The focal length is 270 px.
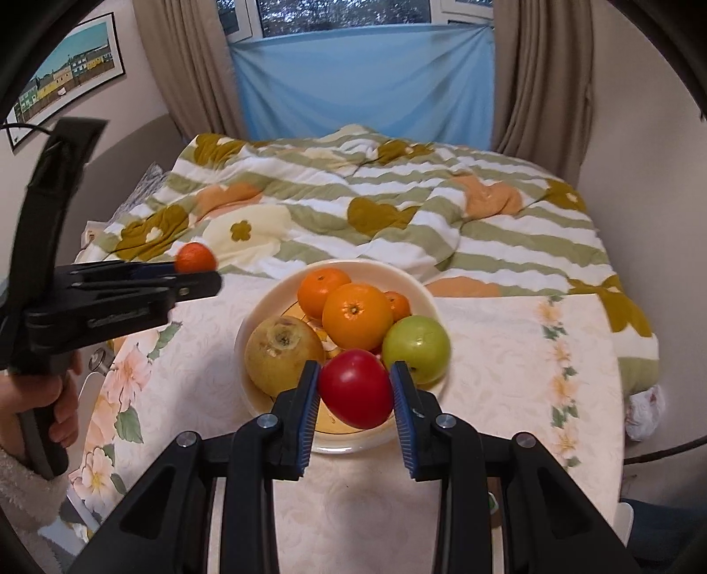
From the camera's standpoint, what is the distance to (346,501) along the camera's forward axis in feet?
0.593

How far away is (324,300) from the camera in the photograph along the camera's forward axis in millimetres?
256

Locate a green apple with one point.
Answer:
(416, 349)

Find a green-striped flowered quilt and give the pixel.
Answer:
(397,212)

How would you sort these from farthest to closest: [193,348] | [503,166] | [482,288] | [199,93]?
[199,93], [503,166], [482,288], [193,348]

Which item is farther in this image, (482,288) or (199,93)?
(199,93)

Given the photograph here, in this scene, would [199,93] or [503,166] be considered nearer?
[503,166]

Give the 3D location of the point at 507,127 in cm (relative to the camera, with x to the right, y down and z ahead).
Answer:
(70.8, -80.5, 90.9)

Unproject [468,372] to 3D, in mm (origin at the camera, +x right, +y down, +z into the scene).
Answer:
(111, 68, 240)

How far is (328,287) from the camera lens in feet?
0.850

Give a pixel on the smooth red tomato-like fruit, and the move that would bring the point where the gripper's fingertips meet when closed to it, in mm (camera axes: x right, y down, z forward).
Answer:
[355,388], offset (0, -3, -28)

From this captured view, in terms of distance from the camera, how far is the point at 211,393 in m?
0.252

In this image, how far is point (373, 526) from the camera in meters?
0.165

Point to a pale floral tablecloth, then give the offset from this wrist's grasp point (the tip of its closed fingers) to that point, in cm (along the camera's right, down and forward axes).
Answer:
(508,375), offset (15.2, 3.7, 10.1)

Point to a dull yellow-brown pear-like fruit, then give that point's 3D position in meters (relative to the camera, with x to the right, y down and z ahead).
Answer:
(283, 355), at (-0.055, 0.042, 0.203)

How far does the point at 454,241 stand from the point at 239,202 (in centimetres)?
66.7

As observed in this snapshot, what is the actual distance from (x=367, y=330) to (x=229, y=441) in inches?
5.94

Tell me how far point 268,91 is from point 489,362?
159.0 cm

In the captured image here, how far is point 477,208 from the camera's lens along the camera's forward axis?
2.171 feet

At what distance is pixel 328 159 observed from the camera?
872mm

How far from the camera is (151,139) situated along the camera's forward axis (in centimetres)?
96.5

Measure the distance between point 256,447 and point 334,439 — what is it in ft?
0.508
